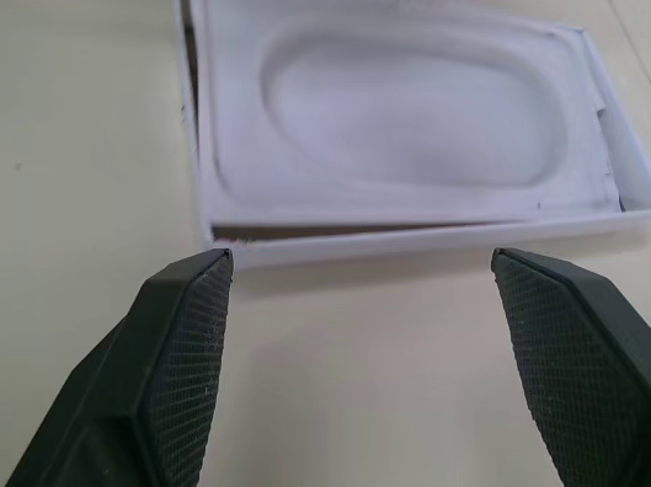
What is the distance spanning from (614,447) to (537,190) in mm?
151

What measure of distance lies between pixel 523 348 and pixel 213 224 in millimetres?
89

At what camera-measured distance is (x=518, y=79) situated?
0.220m

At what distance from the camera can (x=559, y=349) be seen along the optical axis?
7.6 cm

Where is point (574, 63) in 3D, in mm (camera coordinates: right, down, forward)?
(121, -88, 233)

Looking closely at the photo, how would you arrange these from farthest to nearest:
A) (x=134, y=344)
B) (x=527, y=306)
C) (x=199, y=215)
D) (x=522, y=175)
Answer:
(x=522, y=175) → (x=199, y=215) → (x=527, y=306) → (x=134, y=344)

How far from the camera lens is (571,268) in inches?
3.16

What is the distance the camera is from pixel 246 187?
0.147 m

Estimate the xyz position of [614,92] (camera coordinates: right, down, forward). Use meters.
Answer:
(0.139, -0.073, 0.231)

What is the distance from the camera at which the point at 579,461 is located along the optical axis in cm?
7.1

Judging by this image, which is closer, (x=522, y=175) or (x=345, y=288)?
(x=345, y=288)

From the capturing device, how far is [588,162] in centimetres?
21.8

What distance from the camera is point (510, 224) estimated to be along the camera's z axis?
0.581 feet

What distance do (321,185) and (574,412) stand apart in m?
0.101

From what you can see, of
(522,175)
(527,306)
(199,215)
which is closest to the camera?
(527,306)

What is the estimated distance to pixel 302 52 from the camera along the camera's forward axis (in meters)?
0.178

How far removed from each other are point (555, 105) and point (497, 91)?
31 millimetres

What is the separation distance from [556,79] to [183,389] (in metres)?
0.223

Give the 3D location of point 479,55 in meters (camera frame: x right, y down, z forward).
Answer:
(0.068, -0.083, 0.213)

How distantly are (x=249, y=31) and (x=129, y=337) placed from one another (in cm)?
13.5

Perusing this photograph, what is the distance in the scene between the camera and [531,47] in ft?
0.733

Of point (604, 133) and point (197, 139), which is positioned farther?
point (604, 133)

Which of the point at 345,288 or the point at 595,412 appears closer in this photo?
the point at 595,412
